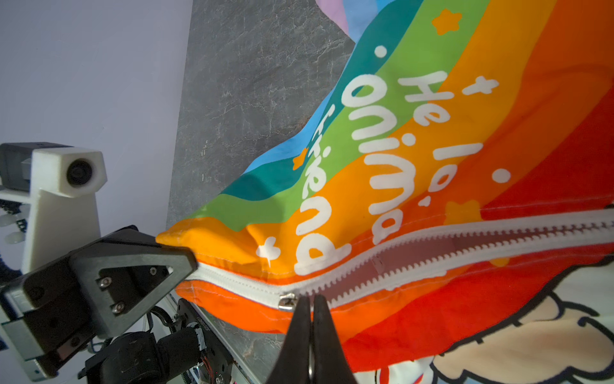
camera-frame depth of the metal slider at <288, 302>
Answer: In this image, the depth of the metal slider at <288, 302> is roughly 11.4 centimetres.
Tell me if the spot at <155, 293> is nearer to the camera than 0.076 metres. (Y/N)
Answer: N
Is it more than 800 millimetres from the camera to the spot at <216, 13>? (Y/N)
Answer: N
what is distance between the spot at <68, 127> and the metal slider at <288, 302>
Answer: The spot at <68, 127> and the metal slider at <288, 302> are 61.0 centimetres apart.
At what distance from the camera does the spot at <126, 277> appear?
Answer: The camera is separated from the spot at <126, 277> by 17.0 centimetres.
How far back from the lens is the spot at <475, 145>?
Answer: Relative to the camera, the spot at <475, 145> sits at a depth of 14.4 centimetres.
